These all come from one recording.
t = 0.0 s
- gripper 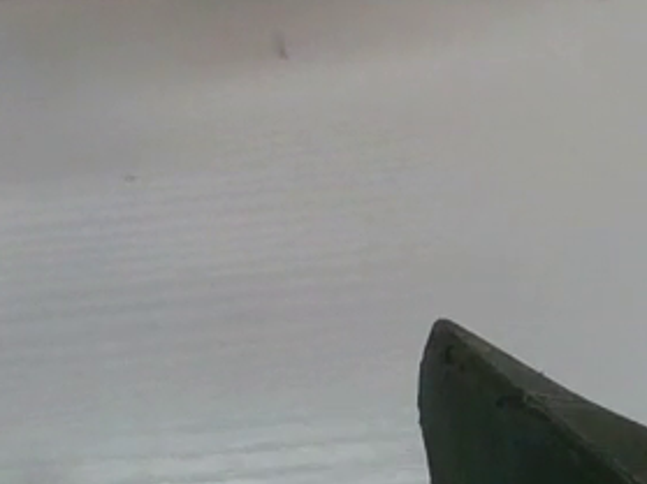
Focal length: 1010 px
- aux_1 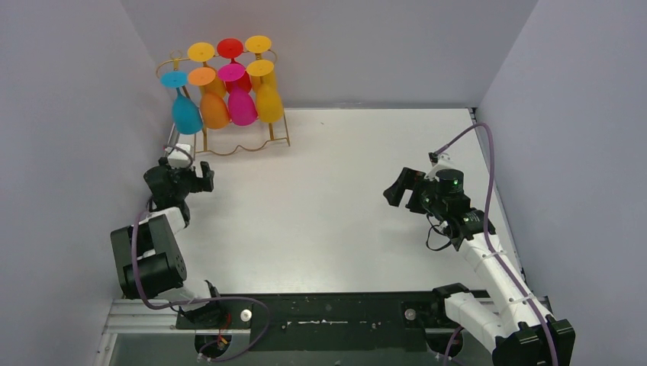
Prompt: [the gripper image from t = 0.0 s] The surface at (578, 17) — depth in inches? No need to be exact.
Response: It's about 11 inches away.

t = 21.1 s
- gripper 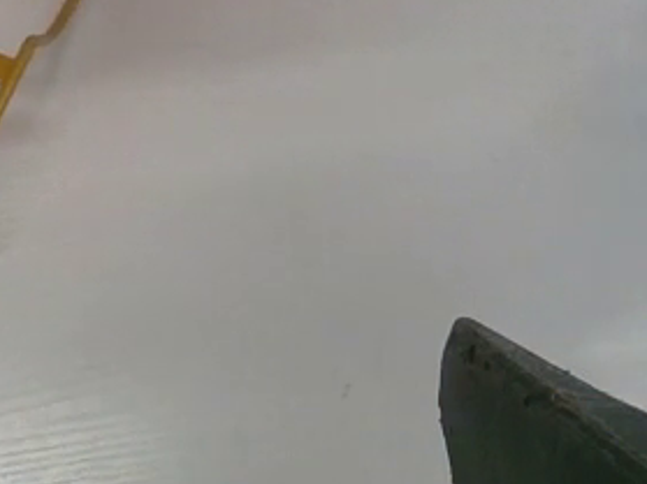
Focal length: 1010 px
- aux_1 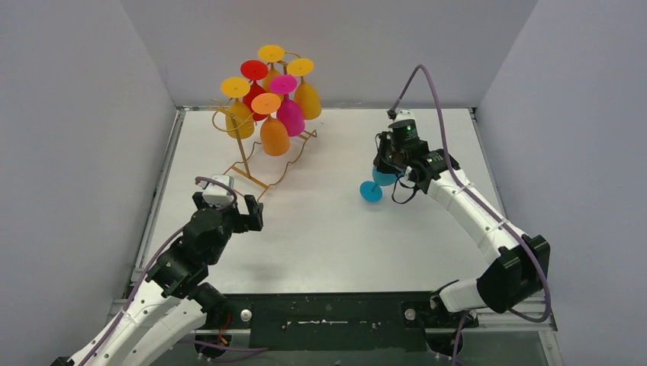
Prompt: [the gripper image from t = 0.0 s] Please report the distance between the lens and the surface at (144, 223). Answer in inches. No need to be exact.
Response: Somewhere near 10 inches.

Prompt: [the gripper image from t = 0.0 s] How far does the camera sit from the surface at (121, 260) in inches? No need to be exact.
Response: Somewhere near 10 inches.

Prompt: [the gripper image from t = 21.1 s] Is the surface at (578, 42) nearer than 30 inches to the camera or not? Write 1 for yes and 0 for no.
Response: 1

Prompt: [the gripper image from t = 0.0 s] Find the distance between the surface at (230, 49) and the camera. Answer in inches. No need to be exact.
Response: It's 11 inches away.

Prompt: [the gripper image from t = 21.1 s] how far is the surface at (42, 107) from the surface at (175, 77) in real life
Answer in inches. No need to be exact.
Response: Around 2 inches, point to point.

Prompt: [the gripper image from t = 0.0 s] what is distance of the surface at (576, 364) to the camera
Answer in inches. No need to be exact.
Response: Roughly 10 inches from the viewpoint.

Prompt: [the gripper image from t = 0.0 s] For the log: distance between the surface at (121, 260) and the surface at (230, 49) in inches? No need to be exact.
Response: Approximately 3 inches.

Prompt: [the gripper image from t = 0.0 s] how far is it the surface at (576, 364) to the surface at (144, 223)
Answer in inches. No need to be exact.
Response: Straight line: 4 inches.

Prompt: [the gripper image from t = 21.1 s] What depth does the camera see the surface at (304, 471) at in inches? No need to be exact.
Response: 14 inches.

